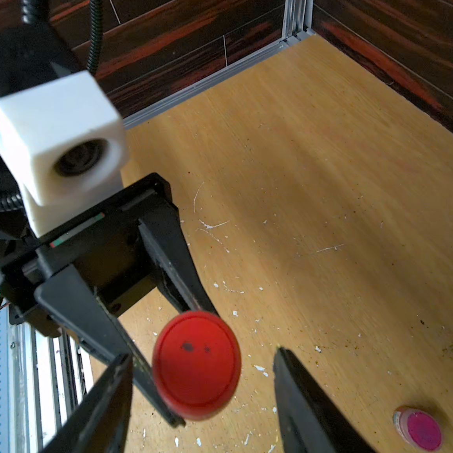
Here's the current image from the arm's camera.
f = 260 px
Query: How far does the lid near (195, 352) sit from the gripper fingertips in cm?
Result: About 0.4cm.
